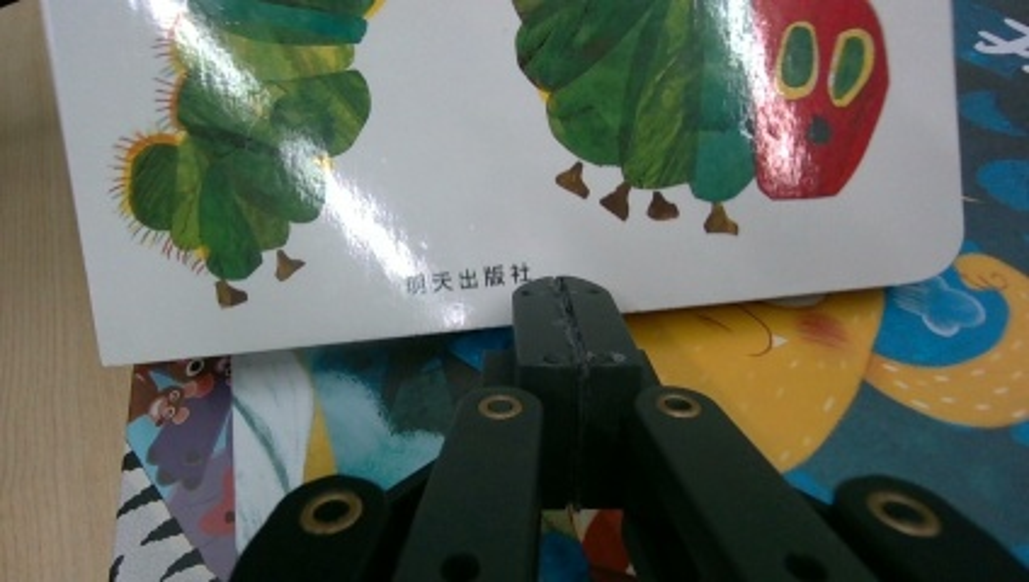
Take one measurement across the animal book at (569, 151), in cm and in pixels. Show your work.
True size ≈ 15.9 cm
Edges: (75, 182), (954, 128)
Size in the image = √((954 − 75)² + (182 − 128)²) = 881 px
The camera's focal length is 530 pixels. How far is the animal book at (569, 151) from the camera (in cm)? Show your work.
Distance = focal length × true size ÷ size in the image = 530 × 15.9 ÷ 881 = 9.6 cm
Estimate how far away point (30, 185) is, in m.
0.223
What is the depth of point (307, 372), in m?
0.120
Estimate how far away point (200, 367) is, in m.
0.134
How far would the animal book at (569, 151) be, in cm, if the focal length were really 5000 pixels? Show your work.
Distance = focal length × true size ÷ size in the image = 5000 × 15.9 ÷ 881 = 90.2 cm
